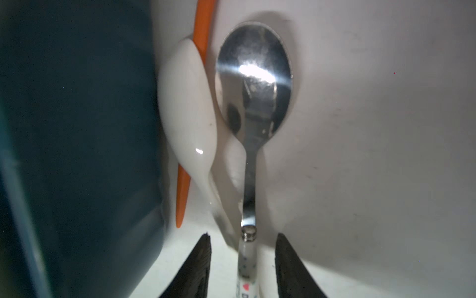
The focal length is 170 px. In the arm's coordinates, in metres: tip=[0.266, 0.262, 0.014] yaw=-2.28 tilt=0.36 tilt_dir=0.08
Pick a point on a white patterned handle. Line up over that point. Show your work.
White patterned handle: pixel (247, 263)
Where the gripper would land: (238, 243)
Offset right in the image: about 0.007 m
Offset up in the image: about -0.008 m
Image right, in the arm's axes = (cos(yaw), sin(yaw)) = (cos(-2.28), sin(-2.28)) = (-0.651, -0.759)
Image up, in the arm's axes = (-sin(yaw), cos(yaw)) = (0.759, -0.651)
Move = offset right * image right + offset up * image up = 0.007 * (-0.651, -0.759) + (-0.008) * (0.759, -0.651) = (-0.011, 0.000) m
New position = tip + move = (0.266, 0.262) + (-0.011, 0.000) = (0.255, 0.262) m
Length of the move = sqrt((-0.011)^2 + 0.000^2) = 0.011 m
Lined up before the move (within 0.02 m)? 0.011 < 0.02, so yes
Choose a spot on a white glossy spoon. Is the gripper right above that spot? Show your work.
White glossy spoon: pixel (187, 110)
Where the gripper would land: (238, 243)
Offset right in the image: about -0.021 m
Offset up in the image: about 0.069 m
Image right, in the arm's axes = (cos(yaw), sin(yaw)) = (cos(-2.28), sin(-2.28)) = (-0.651, -0.759)
Image up, in the arm's axes = (-sin(yaw), cos(yaw)) = (0.759, -0.651)
Move = offset right * image right + offset up * image up = -0.021 * (-0.651, -0.759) + 0.069 * (0.759, -0.651) = (0.066, -0.029) m
New position = tip + move = (0.266, 0.262) + (0.066, -0.029) = (0.332, 0.233) m
Length of the move = sqrt(0.066^2 + (-0.029)^2) = 0.072 m
Lined up (within 0.02 m)? 0.072 >= 0.02, so no
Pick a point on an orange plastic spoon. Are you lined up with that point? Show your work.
Orange plastic spoon: pixel (203, 26)
Where the gripper would land: (238, 243)
Offset right in the image: about -0.016 m
Offset up in the image: about 0.103 m
Image right, in the arm's axes = (cos(yaw), sin(yaw)) = (cos(-2.28), sin(-2.28)) = (-0.651, -0.759)
Image up, in the arm's axes = (-sin(yaw), cos(yaw)) = (0.759, -0.651)
Move = offset right * image right + offset up * image up = -0.016 * (-0.651, -0.759) + 0.103 * (0.759, -0.651) = (0.089, -0.055) m
New position = tip + move = (0.266, 0.262) + (0.089, -0.055) = (0.355, 0.207) m
Length of the move = sqrt(0.089^2 + (-0.055)^2) = 0.105 m
Lined up (within 0.02 m)? 0.105 >= 0.02, so no
